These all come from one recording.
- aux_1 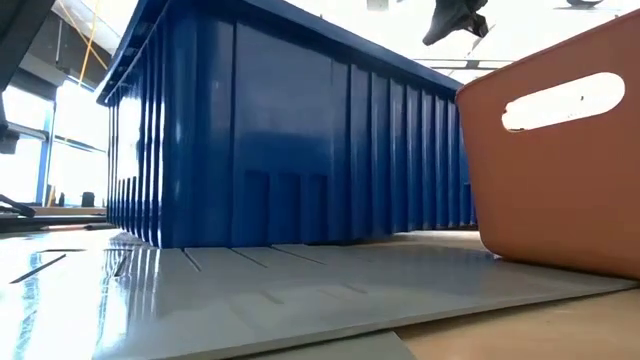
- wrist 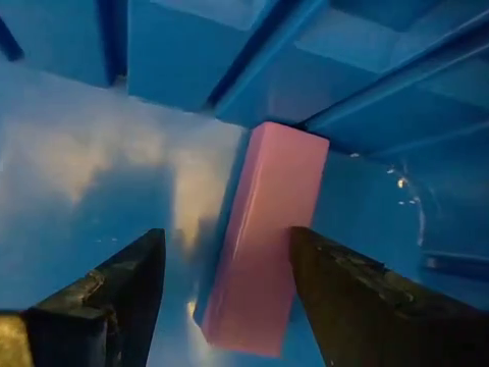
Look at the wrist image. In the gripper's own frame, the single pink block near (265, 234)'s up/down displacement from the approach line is 0.5 centimeters up.
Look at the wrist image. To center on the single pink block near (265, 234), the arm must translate right.
